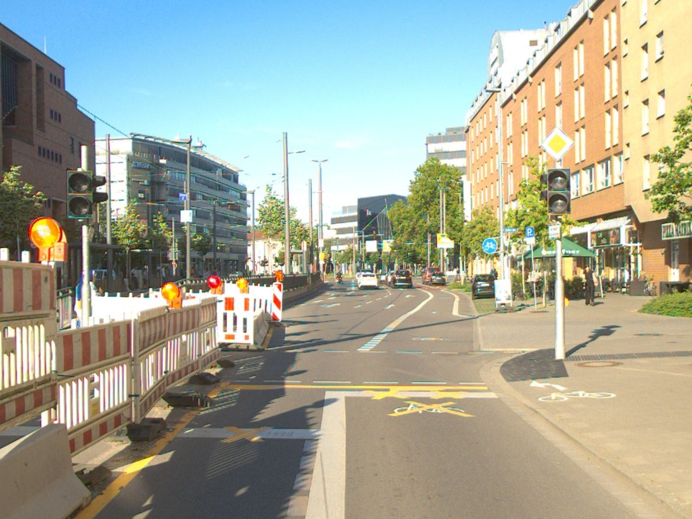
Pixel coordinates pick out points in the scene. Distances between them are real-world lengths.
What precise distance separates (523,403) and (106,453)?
17.1ft

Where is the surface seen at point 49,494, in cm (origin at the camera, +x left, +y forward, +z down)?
(176, 553, 133)

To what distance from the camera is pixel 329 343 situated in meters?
20.2

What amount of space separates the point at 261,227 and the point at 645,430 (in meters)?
45.7

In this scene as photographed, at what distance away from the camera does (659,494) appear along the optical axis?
6.25 meters

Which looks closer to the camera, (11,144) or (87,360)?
(87,360)

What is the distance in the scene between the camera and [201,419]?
9.58m

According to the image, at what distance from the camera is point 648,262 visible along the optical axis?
169 feet

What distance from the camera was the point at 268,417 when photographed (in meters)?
9.71

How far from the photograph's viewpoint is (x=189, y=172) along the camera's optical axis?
25.6 m

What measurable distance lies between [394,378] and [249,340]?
19.1ft

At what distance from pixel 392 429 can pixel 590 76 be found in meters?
55.5

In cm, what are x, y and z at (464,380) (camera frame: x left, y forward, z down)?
(-171, 1326, 166)

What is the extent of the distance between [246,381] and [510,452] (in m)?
5.79

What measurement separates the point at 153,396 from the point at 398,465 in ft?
10.1

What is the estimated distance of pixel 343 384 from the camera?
502 inches

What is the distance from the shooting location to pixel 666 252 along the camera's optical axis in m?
48.3

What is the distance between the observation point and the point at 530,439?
28.2 feet

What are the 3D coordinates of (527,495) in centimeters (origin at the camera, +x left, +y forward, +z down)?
(-127, 642, 157)

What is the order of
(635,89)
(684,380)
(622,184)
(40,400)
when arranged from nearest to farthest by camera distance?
(40,400) → (684,380) → (635,89) → (622,184)

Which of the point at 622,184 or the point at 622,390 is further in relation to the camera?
the point at 622,184

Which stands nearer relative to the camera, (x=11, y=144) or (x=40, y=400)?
(x=40, y=400)

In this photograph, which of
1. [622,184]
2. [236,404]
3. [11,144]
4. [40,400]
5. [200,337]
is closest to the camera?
[40,400]
